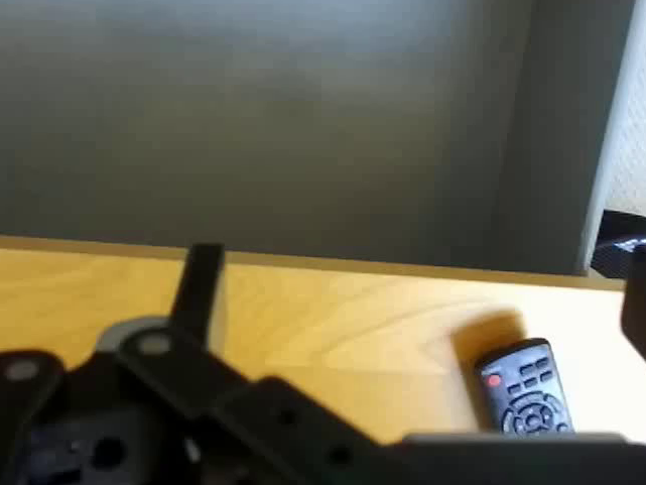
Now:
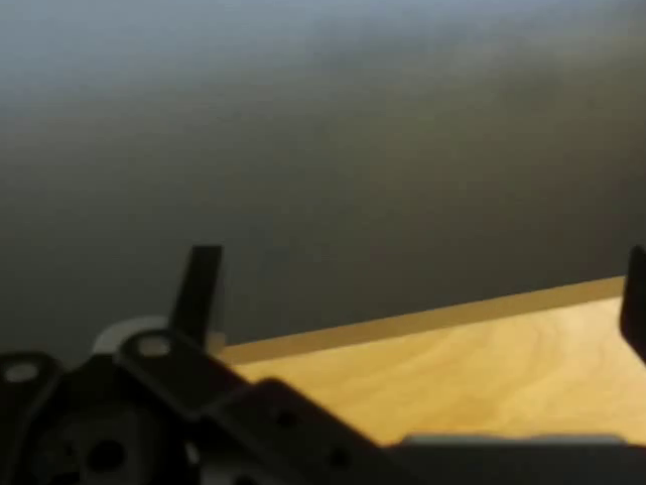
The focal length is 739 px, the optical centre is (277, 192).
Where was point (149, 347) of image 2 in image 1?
on the gripper
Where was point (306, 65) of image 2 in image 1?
[94, 29]
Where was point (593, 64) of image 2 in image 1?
[349, 99]
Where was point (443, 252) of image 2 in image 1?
[187, 234]
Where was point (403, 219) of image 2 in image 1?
[156, 194]
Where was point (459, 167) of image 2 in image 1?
[215, 160]
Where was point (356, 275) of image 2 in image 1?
[101, 235]
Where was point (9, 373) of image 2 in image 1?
on the gripper
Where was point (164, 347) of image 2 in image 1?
on the gripper
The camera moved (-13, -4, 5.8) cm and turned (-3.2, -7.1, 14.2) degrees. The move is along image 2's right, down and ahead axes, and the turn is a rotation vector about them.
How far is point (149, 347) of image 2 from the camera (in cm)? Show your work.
Same point in image 1: it moves with the camera, so can't triangulate
Depth by eye ≈ 11.4 cm
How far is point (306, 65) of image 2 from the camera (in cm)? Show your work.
Same point in image 1: (94, 29)
Lens distortion: small
Corrected for the turn = (94, 29) rotated by (3.2, 7.1, -14.2) degrees = (148, 29)
Parallax in x = 148 - 306 = -158 px
Pixels from centre = 148 - 277 = -129 px
Depth = (focal length * move right - pixels from centre * move ahead) / parallax = (739 * (-13) - (-129) * 5.8) / (-158) = (-9607 - (-748.2)) / (-158) = -8858.8 / (-158) = 56.1 cm
